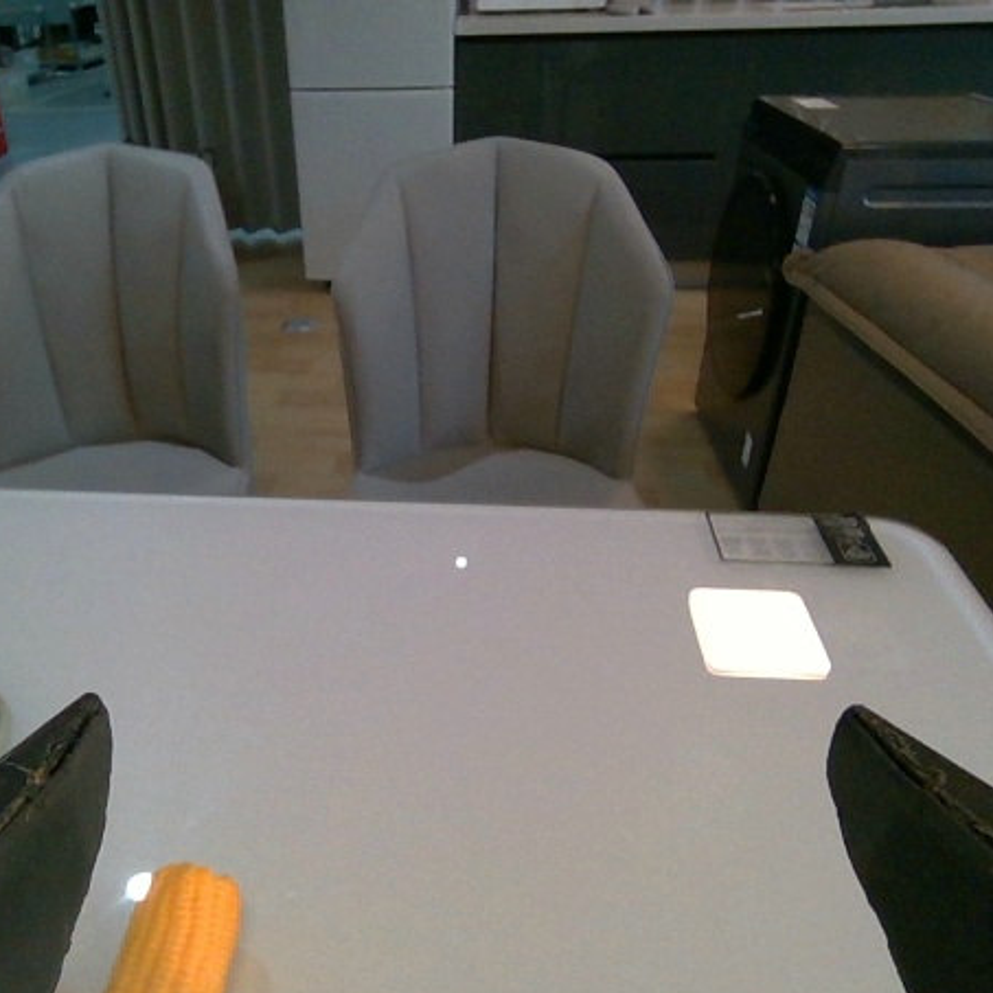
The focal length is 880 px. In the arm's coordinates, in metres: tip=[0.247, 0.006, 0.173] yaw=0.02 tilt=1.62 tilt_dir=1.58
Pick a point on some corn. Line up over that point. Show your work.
Corn: pixel (165, 965)
Spot straight below the gripper: below the picture
Offset right in the picture ~ -0.115 m
Offset up in the picture ~ 0.169 m
Picture right, in the arm's axes = (cos(yaw), sin(yaw)) = (cos(0.02), sin(0.02)) = (1.000, 0.020)
Picture up, in the arm's axes = (-sin(yaw), cos(yaw)) = (-0.020, 1.000)
Move = offset right * picture right + offset up * picture up = -0.115 * (1.000, 0.020) + 0.169 * (-0.020, 1.000) = (-0.118, 0.167) m
Target = tip + move = (0.247, 0.006) + (-0.118, 0.167) = (0.129, 0.173) m
Distance to move = sqrt((-0.118)**2 + 0.167**2) = 0.204 m
Lined up already (within 0.02 m)? 0.204 >= 0.02, so no
